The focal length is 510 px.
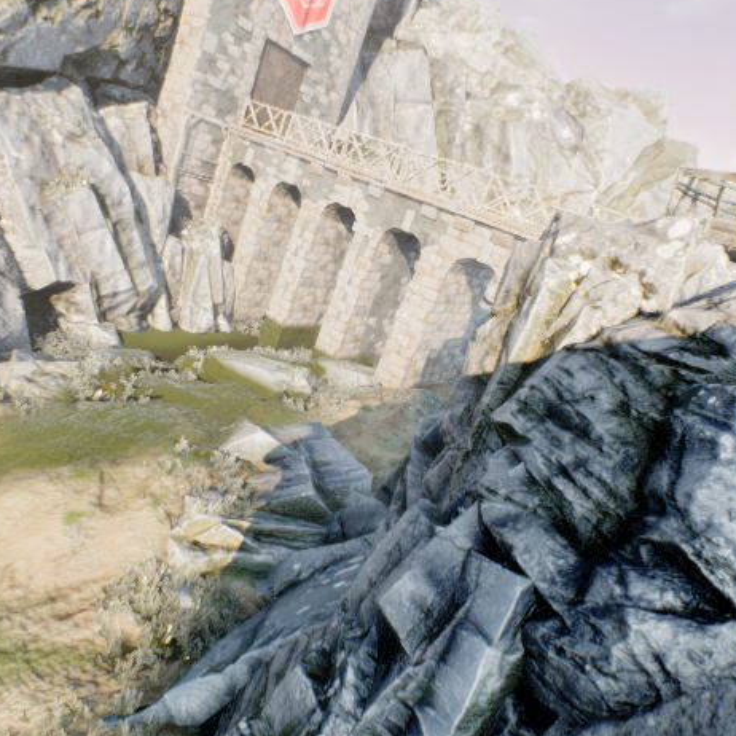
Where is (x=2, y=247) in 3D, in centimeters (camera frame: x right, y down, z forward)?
(-1132, -374, 1507)

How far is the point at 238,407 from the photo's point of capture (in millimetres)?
14289

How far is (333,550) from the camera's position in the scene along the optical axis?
9353mm

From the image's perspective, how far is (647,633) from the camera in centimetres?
342

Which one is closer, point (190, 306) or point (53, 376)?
point (53, 376)

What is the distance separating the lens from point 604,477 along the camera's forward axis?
4.32m

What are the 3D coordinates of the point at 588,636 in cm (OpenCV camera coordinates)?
(147, 178, 361)

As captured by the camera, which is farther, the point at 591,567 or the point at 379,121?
the point at 379,121

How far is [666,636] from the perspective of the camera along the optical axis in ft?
11.1

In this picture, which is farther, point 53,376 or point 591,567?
point 53,376

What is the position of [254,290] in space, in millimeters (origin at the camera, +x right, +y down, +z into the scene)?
(-5310, -3627, 23189)

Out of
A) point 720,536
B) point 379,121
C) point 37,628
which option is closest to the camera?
point 720,536

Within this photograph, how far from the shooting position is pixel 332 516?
34.6 feet

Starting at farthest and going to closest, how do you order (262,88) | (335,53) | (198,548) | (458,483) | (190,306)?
(335,53)
(262,88)
(190,306)
(198,548)
(458,483)

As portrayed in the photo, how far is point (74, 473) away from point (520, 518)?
897 centimetres

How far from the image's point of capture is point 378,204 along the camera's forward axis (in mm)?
18213

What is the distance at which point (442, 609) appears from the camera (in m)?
4.47

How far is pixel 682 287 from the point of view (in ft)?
18.6

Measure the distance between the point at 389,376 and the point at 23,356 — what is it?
1155 cm

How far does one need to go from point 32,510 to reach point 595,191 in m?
33.4

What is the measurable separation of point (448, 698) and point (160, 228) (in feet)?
65.4

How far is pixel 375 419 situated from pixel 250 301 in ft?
35.3

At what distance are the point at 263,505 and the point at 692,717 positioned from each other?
8.48 meters
